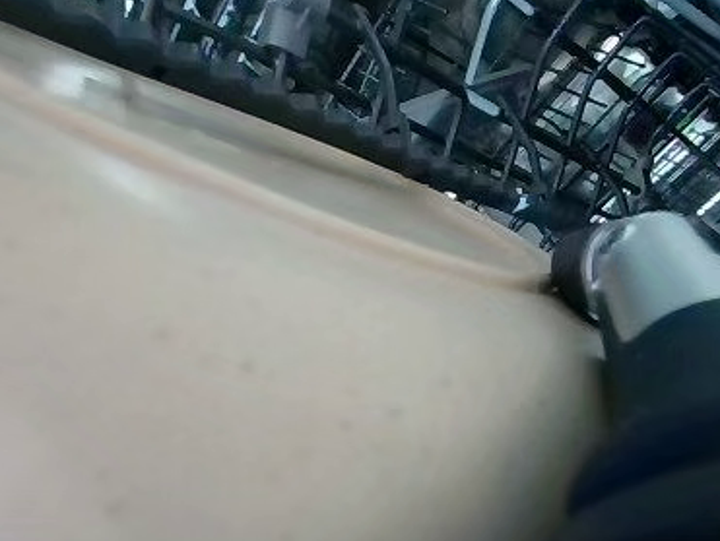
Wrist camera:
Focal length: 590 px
- Guess how far the beige plate seen at (125, 452) is from the lens. Use a full sentence.
- Looking through the camera, the beige plate seen at (125, 452) is about 2.1 inches away.
- Depth estimate for the spot at (253, 468), please. Use a full sentence.
- The distance from the camera to the spot at (253, 468) is 2.3 inches.
- Depth to the spot at (80, 254), please. Use a full sentence.
- The spot at (80, 254) has a depth from the camera of 2.4 inches.
- Measure the spot at (22, 328) to the beige plate seen at (125, 452), straight line. Use a full sentence.
- A string stretched from the spot at (22, 328) to the beige plate seen at (125, 452) would measure 0.6 inches.
